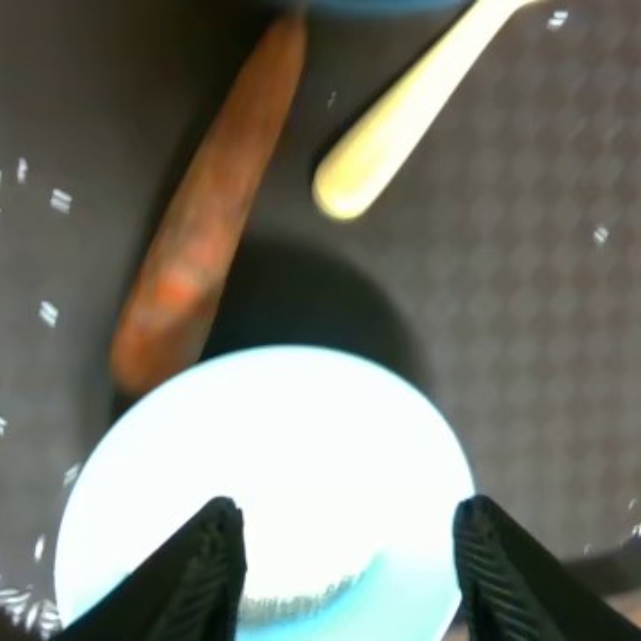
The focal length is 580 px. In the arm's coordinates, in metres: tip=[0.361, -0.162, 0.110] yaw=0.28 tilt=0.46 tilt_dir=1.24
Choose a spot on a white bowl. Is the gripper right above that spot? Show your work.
White bowl: pixel (287, 428)
Going straight down, the gripper lands at: (258, 397)
Gap right in the image ≈ 0.010 m
Gap up in the image ≈ -0.012 m
Image right, in the arm's axes = (cos(yaw), sin(yaw)) = (cos(0.28), sin(0.28)) = (0.961, 0.276)
Image up, in the arm's axes = (-sin(yaw), cos(yaw)) = (-0.276, 0.961)
Move = gap right × image right + gap up × image up = 0.010 × (0.961, 0.276) + (-0.012) × (-0.276, 0.961) = (0.013, -0.009) m
Target = tip + move = (0.361, -0.162) + (0.013, -0.009) = (0.374, -0.171) m
Distance to move = √(0.013² + (-0.009)²) = 0.016 m
Lined up (within 0.02 m)? 0.016 < 0.02, so yes
